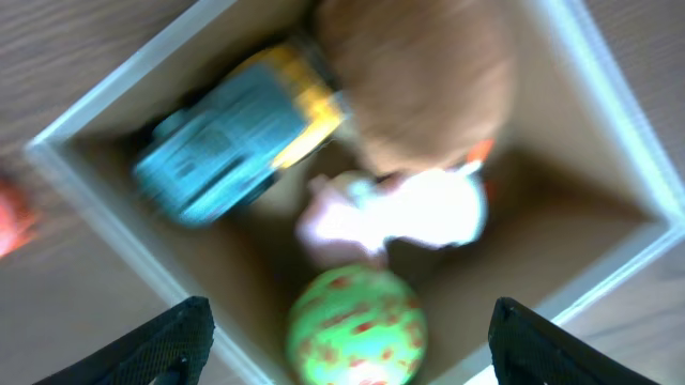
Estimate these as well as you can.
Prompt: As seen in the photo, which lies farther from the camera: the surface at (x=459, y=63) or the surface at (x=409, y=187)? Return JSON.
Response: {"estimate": "surface at (x=409, y=187)"}

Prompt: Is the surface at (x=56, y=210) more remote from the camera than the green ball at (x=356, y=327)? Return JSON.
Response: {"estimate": true}

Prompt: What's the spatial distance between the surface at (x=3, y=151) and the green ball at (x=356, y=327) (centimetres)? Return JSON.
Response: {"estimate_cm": 24.2}

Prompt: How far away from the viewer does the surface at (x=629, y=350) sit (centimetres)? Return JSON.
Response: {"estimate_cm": 28.0}

